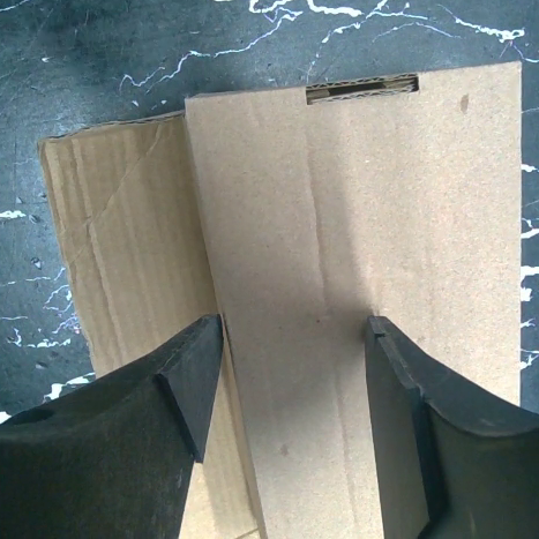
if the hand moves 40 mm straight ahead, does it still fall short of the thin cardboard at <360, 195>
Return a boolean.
False
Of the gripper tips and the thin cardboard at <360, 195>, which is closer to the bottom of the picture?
The gripper tips
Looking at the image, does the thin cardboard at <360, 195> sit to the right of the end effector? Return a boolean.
True
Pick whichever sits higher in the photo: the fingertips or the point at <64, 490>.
The fingertips
